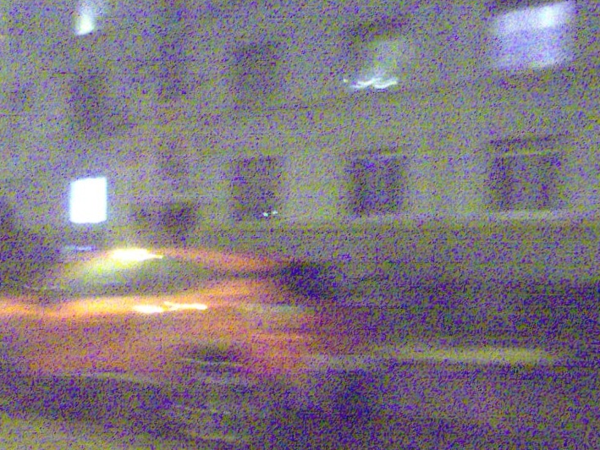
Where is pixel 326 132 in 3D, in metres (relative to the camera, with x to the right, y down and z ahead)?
(0.61, -2.25, 21.23)

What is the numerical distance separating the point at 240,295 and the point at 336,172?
14.6 meters

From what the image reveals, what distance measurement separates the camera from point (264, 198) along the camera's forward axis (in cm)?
2244

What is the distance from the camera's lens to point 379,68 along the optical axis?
2517 cm

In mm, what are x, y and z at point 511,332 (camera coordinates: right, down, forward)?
(2694, 1348, 11304)

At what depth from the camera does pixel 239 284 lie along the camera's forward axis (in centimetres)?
661

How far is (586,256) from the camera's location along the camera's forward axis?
17.7 metres

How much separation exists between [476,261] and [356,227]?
3.01 meters

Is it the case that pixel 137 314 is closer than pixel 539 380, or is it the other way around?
pixel 137 314

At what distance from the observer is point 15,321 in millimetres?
7666

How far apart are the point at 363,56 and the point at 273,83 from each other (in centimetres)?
249

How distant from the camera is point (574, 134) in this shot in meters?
17.9

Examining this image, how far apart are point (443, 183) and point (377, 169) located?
6.36 feet

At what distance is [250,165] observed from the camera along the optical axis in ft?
74.8

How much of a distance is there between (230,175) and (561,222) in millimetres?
8866

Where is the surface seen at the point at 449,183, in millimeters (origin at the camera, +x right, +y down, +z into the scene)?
(3279, -903, 19371)

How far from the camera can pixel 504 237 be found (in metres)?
18.6

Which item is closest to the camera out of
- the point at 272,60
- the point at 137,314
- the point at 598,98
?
the point at 137,314

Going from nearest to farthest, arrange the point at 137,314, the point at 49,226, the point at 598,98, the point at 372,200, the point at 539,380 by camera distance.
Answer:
the point at 137,314, the point at 539,380, the point at 598,98, the point at 372,200, the point at 49,226

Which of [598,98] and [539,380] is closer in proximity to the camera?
[539,380]

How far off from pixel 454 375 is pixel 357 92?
11.3 metres

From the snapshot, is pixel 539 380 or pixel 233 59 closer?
pixel 539 380

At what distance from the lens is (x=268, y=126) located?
22216mm
